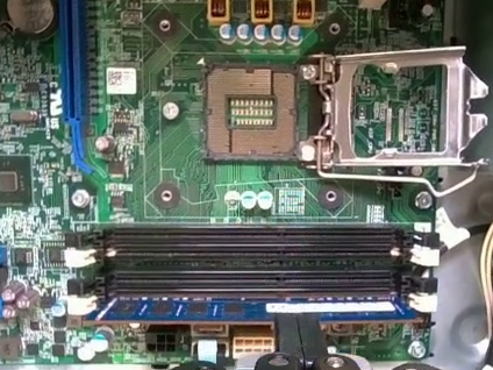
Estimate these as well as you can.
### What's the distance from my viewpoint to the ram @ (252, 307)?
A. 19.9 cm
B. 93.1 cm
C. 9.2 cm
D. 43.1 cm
A

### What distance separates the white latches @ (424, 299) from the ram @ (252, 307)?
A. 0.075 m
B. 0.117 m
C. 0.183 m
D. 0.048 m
A

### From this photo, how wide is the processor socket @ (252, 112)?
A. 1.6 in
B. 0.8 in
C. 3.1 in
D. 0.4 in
A

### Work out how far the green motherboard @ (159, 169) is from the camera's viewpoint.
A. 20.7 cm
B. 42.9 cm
A

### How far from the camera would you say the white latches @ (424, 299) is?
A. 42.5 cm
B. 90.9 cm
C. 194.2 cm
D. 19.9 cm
D

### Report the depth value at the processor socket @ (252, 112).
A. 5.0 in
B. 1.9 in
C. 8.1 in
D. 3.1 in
C

